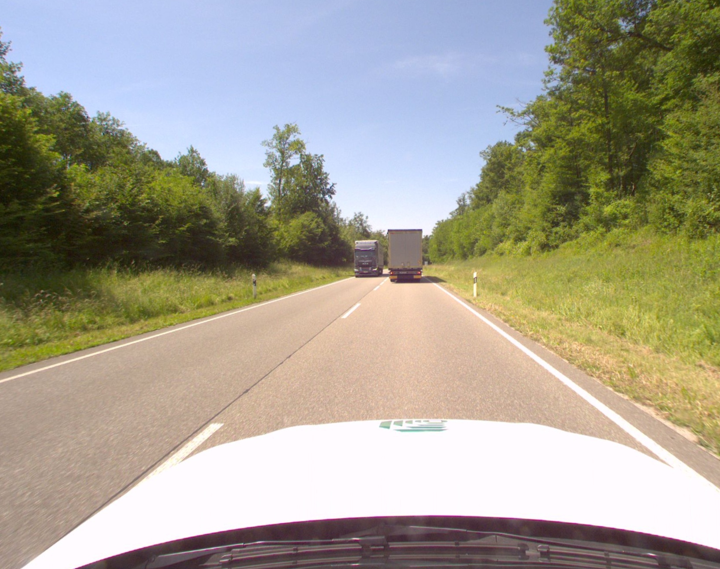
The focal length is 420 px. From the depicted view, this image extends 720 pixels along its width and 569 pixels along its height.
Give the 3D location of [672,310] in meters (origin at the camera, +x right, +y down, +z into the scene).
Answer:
(6.12, 0.52, 7.59)

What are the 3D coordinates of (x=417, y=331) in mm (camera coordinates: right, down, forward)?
(1317, 1007, 9259)

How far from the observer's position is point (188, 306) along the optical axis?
16.5m

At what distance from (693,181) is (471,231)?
1714 inches

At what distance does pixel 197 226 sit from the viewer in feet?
87.5

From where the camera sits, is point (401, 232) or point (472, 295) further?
point (401, 232)

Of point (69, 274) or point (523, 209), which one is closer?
point (69, 274)

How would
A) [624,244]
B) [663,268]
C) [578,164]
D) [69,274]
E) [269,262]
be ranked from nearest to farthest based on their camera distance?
[663,268], [69,274], [624,244], [578,164], [269,262]

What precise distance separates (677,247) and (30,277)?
21.5m

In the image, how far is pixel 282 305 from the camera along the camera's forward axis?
16.2 m

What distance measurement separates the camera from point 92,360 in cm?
767

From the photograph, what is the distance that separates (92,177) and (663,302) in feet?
72.3

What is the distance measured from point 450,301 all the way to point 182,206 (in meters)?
16.6

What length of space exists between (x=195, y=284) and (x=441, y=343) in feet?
53.8

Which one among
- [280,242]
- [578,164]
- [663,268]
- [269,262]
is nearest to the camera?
[663,268]

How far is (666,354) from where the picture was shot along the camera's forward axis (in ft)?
20.7

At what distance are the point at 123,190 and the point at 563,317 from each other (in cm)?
2025

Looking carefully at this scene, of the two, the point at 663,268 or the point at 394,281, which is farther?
the point at 394,281

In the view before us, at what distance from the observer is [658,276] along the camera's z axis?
11.3 metres

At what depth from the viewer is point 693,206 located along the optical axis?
526 inches

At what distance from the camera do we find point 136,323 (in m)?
12.9

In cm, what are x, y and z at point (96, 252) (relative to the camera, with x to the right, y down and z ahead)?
(-1143, -143, 1998)

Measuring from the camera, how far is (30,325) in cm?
1032
